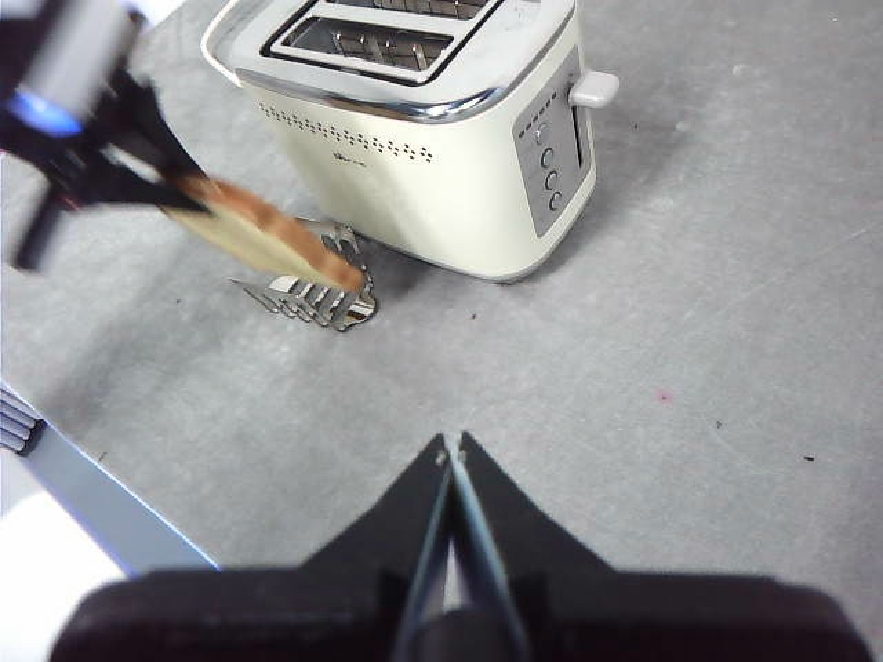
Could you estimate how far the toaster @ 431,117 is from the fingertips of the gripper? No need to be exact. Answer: Around 29 cm, I'd say.
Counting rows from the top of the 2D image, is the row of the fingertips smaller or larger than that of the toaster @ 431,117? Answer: The row number is larger for the fingertips.
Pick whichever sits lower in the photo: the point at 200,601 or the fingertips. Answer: The point at 200,601 is lower in the photo.
